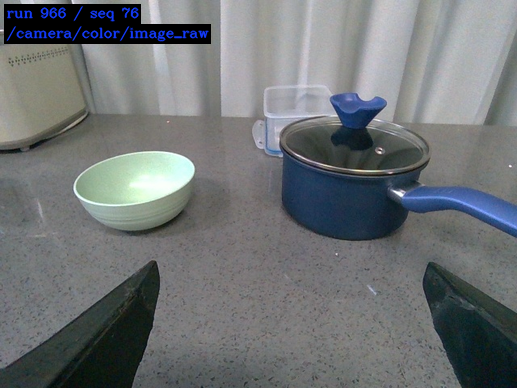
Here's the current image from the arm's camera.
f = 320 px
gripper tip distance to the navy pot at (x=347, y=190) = 23.6cm
